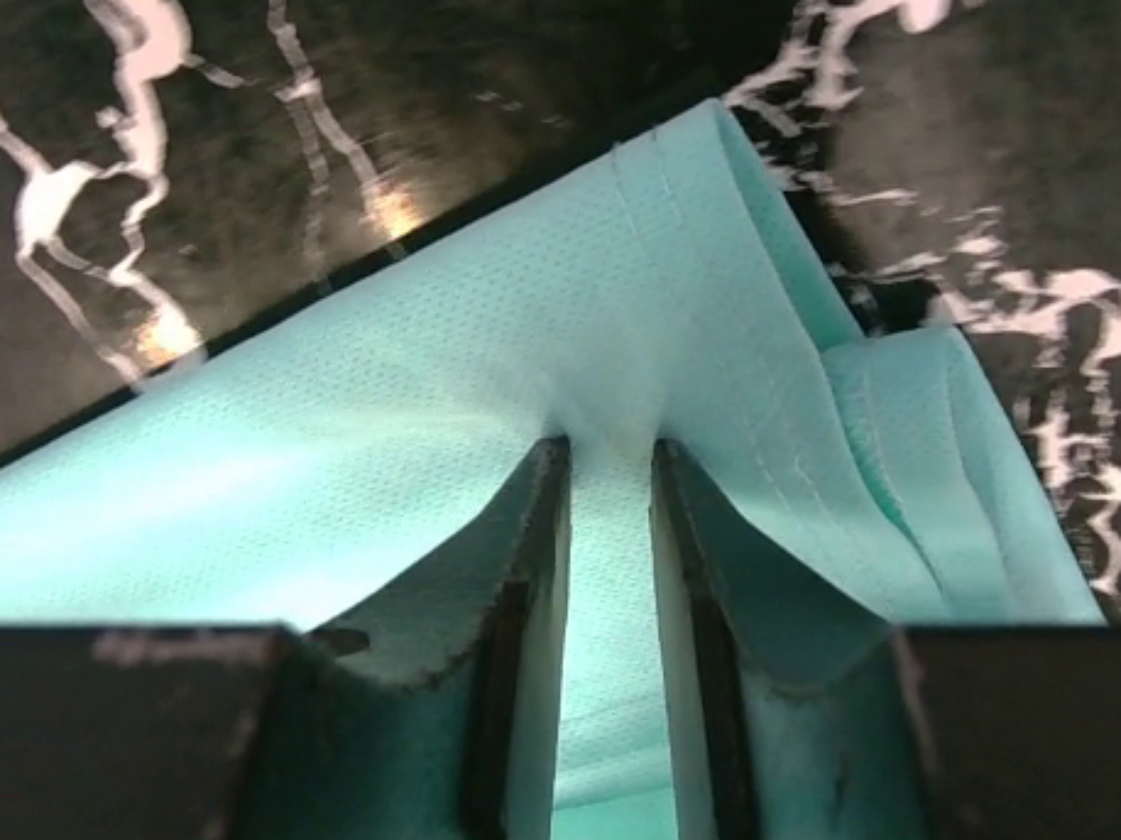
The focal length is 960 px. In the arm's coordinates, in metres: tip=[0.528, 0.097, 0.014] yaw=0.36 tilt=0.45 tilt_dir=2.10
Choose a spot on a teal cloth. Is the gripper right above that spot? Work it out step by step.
Teal cloth: at (649, 302)
Where the gripper would land: (607, 463)
Error right in the image ~ 0.007 m
Error up in the image ~ 0.028 m
Image right, in the arm's axes = (cos(yaw), sin(yaw)) = (cos(0.36), sin(0.36)) = (0.936, 0.352)
Image up, in the arm's axes = (-sin(yaw), cos(yaw)) = (-0.352, 0.936)
Move = error right * image right + error up * image up = 0.007 * (0.936, 0.352) + 0.028 * (-0.352, 0.936) = (-0.003, 0.029) m
New position = tip + move = (0.528, 0.097) + (-0.003, 0.029) = (0.525, 0.126) m
Distance to move = sqrt((-0.003)**2 + 0.029**2) = 0.029 m
Lined up (within 0.02 m)? 0.029 >= 0.02, so no
